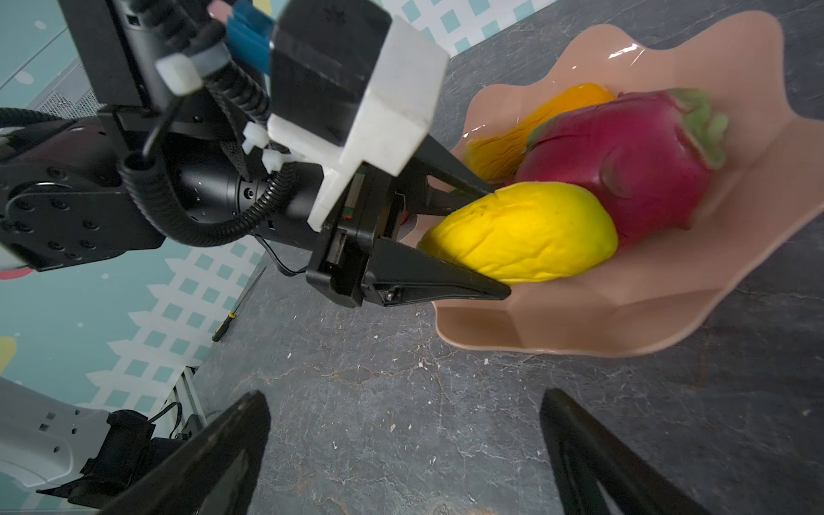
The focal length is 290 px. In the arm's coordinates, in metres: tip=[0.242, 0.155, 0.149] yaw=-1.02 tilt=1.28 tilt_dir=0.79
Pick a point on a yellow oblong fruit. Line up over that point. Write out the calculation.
Yellow oblong fruit: pixel (522, 231)
Going straight down, the gripper lands at: (545, 461)
Offset right in the image: about 0.049 m (as if seen from straight overhead; perspective puts the point's pixel left of the landing spot)
Offset up in the image: about 0.070 m
Image right, in the arm's axes = (cos(yaw), sin(yaw)) = (cos(-1.02), sin(-1.02)) = (0.523, -0.852)
Image up, in the arm's axes = (-sin(yaw), cos(yaw)) = (0.852, 0.523)
Move = offset right * image right + offset up * image up = 0.049 * (0.523, -0.852) + 0.070 * (0.852, 0.523) = (0.085, -0.005) m
New position = tip + move = (0.242, 0.155) + (0.085, -0.005) = (0.327, 0.150) m
Length of the move = sqrt(0.085^2 + (-0.005)^2) = 0.085 m
Lined up before moving (within 0.02 m)? 0.085 >= 0.02, so no
